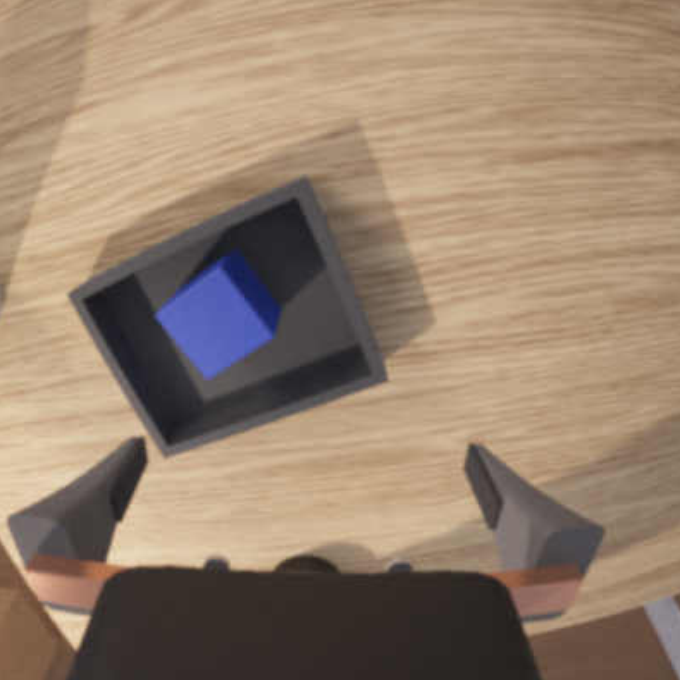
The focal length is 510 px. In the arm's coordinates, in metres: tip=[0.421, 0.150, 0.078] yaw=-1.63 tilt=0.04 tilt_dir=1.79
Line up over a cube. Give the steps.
Cube: at (221, 315)
Spot straight below the gripper: (317, 292)
Offset right in the picture ≈ -0.048 m
Offset up in the picture ≈ 0.000 m
Picture right, in the arm's axes = (cos(yaw), sin(yaw)) = (cos(-1.63), sin(-1.63)) = (-0.059, -0.998)
Picture up, in the arm's axes = (-sin(yaw), cos(yaw)) = (0.998, -0.059)
Move = offset right × picture right + offset up × picture up = -0.048 × (-0.059, -0.998) + 0.000 × (0.998, -0.059) = (0.003, 0.048) m
Goal = tip + move = (0.421, 0.150) + (0.003, 0.048) = (0.424, 0.198) m
Distance to move = √(0.003² + 0.048²) = 0.048 m
Already lined up (within 0.02 m)? 0.048 ≥ 0.02, so no
